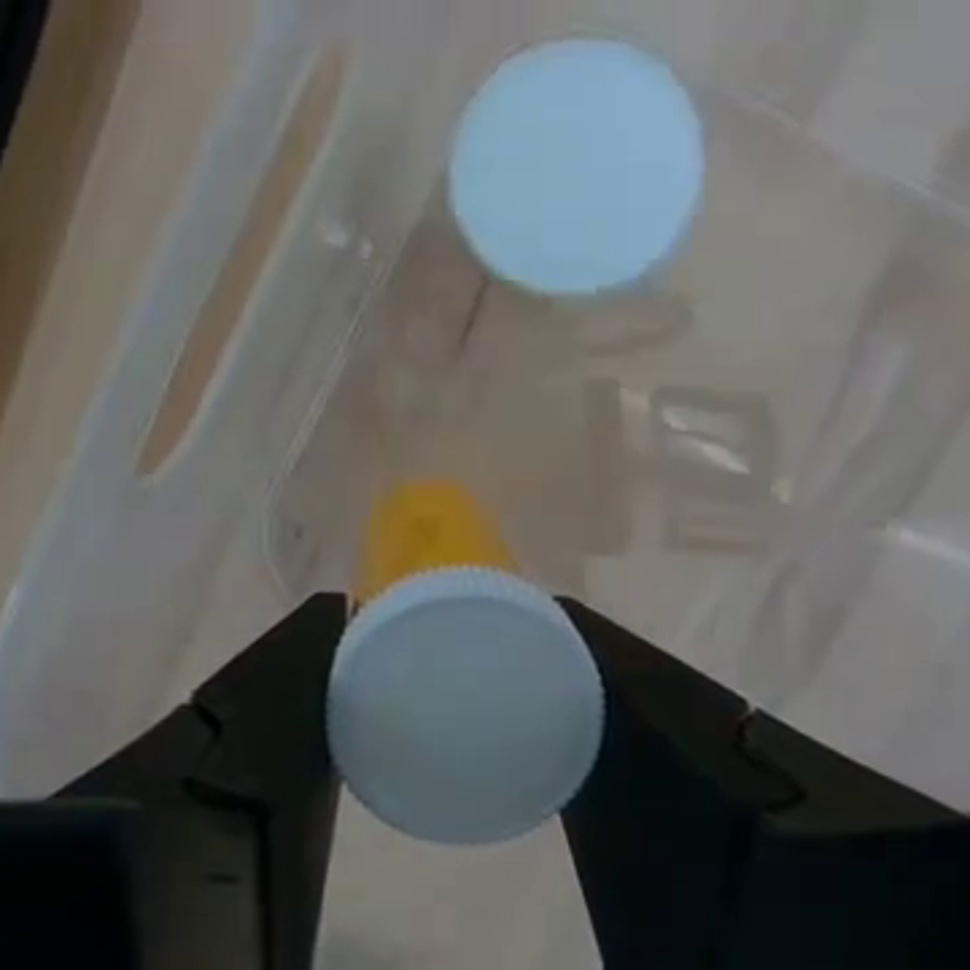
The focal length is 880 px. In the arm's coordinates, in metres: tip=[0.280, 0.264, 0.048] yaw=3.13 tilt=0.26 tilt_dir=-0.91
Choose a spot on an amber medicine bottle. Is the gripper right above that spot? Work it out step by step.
Amber medicine bottle: pixel (424, 529)
Spot straight below the gripper: (456, 645)
Offset right in the picture ≈ -0.006 m
Offset up in the picture ≈ 0.012 m
Picture right, in the arm's axes = (cos(yaw), sin(yaw)) = (cos(3.13), sin(3.13)) = (-1.000, 0.012)
Picture up, in the arm's axes = (-sin(yaw), cos(yaw)) = (-0.012, -1.000)
Move = offset right × picture right + offset up × picture up = -0.006 × (-1.000, 0.012) + 0.012 × (-0.012, -1.000) = (0.006, -0.012) m
Goal = tip + move = (0.280, 0.264) + (0.006, -0.012) = (0.286, 0.252) m
Length of the move = √(0.006² + (-0.012)²) = 0.013 m
Lined up (within 0.02 m)? 0.013 < 0.02, so yes
